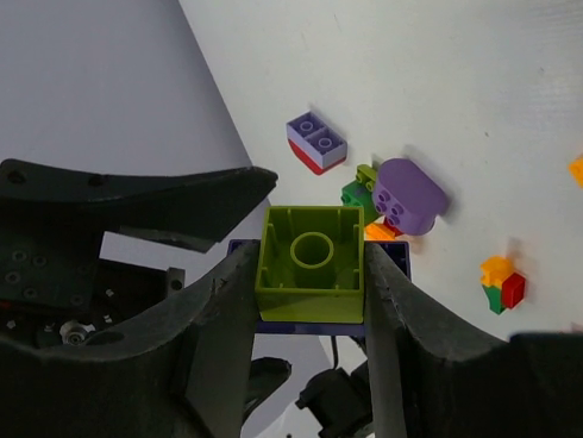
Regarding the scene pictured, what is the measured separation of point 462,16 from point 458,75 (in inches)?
1.58

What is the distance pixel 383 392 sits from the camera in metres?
0.087

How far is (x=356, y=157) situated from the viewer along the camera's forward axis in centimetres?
47.0

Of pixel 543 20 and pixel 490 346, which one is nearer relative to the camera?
pixel 490 346

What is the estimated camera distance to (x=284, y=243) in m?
0.157

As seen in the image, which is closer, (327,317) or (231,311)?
(231,311)

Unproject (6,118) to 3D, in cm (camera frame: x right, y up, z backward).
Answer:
(-38.7, 13.8, -65.8)

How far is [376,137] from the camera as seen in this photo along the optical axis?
41.9 centimetres

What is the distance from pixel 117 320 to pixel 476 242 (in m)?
0.274

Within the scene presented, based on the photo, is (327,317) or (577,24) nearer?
(327,317)

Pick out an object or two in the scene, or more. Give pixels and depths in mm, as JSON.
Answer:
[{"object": "lime green brick", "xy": [312, 261], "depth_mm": 152}]

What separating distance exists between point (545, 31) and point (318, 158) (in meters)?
0.267

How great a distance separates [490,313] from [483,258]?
2.49 inches

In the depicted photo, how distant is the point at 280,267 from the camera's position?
152mm

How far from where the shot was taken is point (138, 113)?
724 mm

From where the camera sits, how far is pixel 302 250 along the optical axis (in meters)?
0.148

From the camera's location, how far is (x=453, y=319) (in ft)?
0.280

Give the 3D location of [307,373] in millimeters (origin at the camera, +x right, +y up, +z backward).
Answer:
(33, -305, -944)
